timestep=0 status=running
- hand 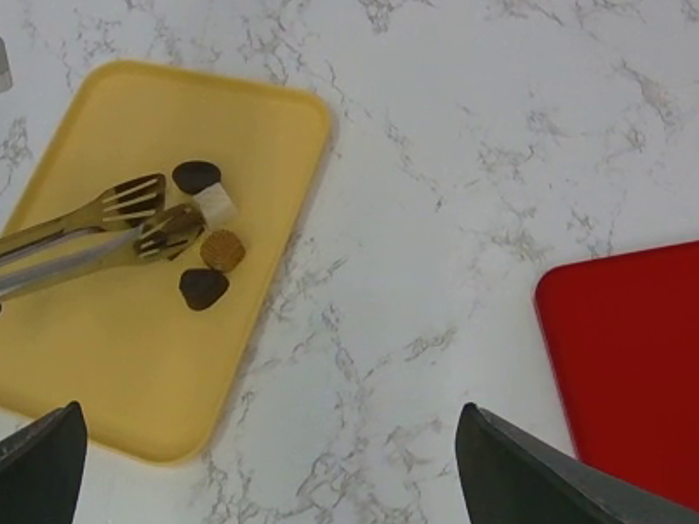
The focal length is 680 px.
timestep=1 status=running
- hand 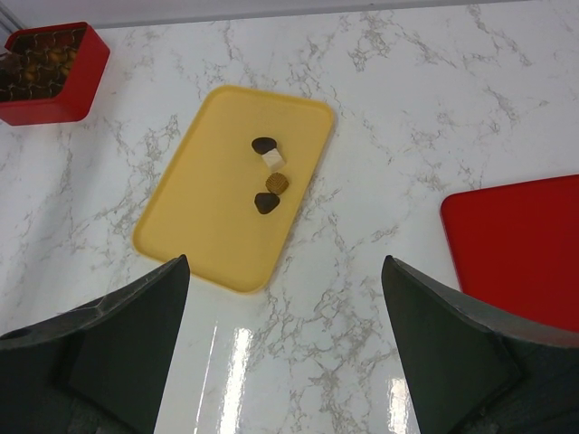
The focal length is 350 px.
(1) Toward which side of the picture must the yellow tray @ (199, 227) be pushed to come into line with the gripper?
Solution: Right.
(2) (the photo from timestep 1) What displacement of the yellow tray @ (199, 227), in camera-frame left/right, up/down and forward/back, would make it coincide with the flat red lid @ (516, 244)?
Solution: Right by 39.1 cm, down by 1.8 cm, back by 9.5 cm.
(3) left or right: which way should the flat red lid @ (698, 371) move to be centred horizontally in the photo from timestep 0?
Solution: Left.
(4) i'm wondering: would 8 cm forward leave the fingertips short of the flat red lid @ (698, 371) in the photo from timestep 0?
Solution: Yes.
